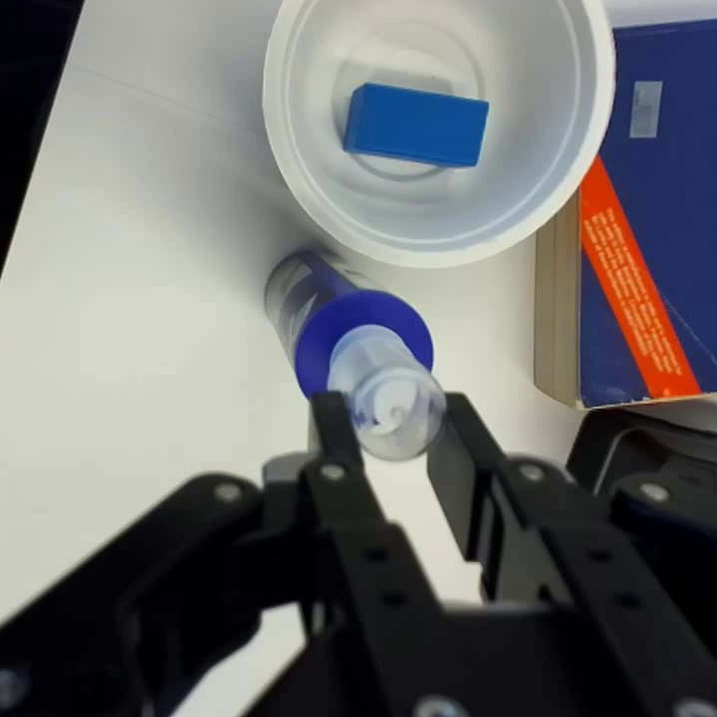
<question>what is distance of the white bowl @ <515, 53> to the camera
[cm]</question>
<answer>35.6</answer>
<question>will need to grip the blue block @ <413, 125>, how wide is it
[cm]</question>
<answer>3.1</answer>
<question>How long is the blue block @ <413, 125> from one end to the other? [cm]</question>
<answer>6.4</answer>
